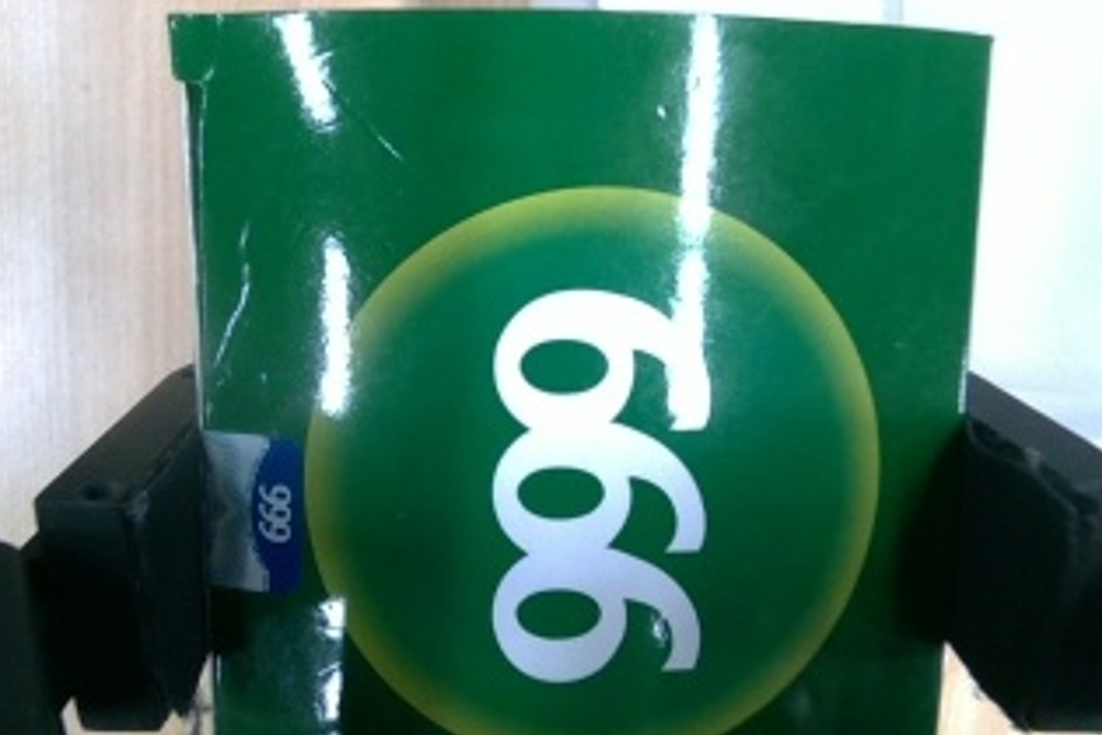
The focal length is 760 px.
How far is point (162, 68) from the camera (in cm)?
27.0
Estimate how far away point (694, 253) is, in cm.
7.2
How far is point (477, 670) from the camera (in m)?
0.078
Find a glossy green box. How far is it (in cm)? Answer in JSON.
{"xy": [585, 232], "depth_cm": 7.1}
